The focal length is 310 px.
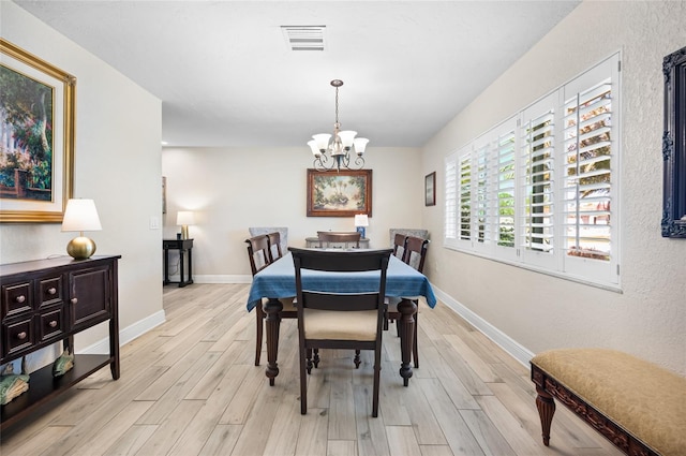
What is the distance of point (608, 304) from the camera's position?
168cm

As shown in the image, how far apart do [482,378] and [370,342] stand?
100 cm

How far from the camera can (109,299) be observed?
6.92 feet

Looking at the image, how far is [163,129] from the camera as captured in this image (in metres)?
4.41

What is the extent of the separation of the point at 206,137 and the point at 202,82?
2.16 meters

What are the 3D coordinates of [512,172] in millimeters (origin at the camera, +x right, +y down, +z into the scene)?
(1460, -479, 2625)

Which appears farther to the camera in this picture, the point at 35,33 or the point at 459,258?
the point at 459,258

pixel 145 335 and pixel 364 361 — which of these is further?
pixel 145 335

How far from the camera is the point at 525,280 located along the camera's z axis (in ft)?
7.88

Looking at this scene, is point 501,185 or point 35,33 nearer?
point 35,33

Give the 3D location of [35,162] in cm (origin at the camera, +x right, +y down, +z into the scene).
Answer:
(-202, -43, 201)

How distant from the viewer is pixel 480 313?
10.3 ft

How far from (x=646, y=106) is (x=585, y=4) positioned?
827 mm

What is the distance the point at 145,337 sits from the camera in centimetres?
294

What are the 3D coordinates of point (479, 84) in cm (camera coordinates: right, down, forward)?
(131, -138, 293)

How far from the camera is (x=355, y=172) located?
18.1 feet

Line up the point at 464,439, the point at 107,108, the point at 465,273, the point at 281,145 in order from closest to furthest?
the point at 464,439
the point at 107,108
the point at 465,273
the point at 281,145

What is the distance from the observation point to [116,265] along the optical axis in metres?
2.15

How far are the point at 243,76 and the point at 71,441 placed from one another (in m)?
2.78

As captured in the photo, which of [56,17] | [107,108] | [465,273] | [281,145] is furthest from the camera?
[281,145]

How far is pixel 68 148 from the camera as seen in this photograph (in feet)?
7.29

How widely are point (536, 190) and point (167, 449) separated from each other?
280 cm

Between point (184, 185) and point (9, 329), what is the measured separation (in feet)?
14.5
